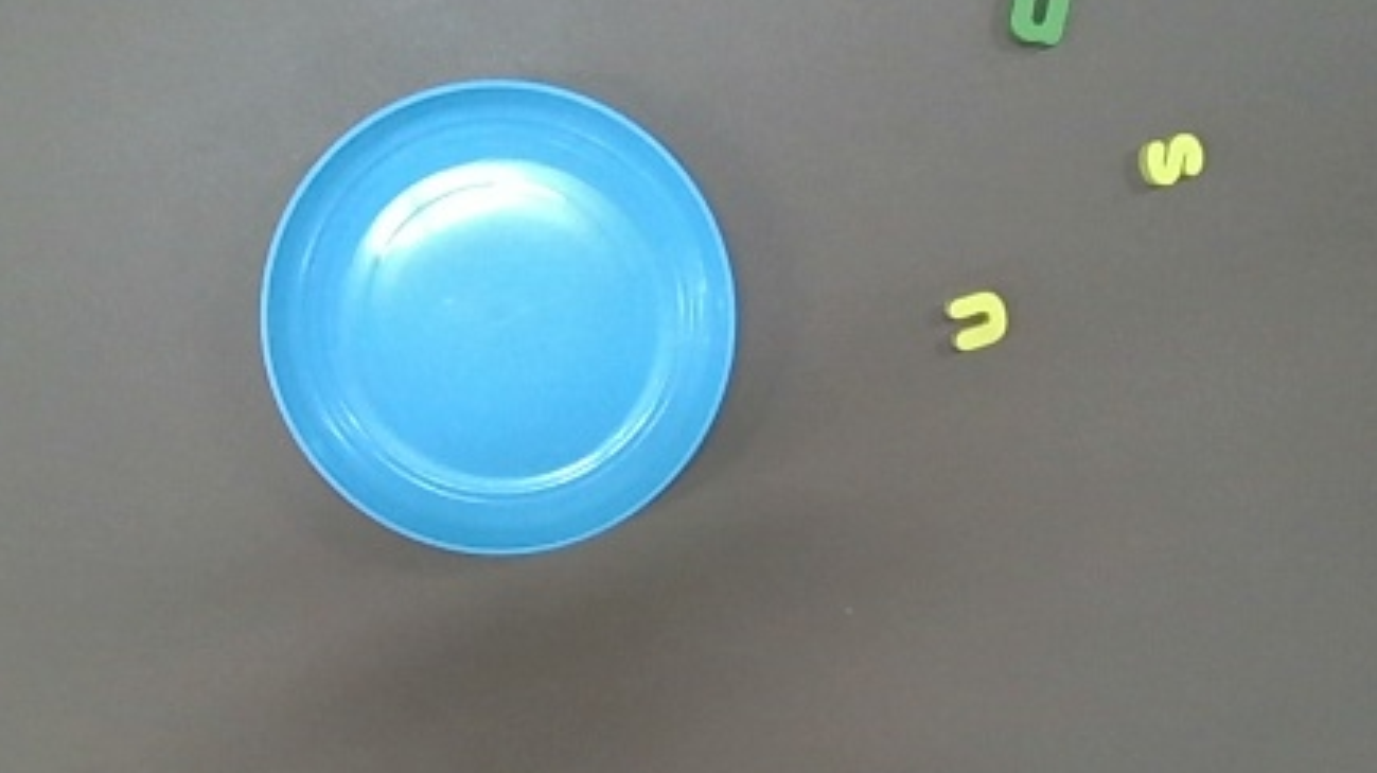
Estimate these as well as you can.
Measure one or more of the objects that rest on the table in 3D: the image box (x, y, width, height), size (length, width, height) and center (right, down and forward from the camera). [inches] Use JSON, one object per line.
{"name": "blue plate", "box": [261, 83, 474, 471], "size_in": [7.6, 7.6, 0.7], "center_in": [-3.2, -1.0, 20.7]}

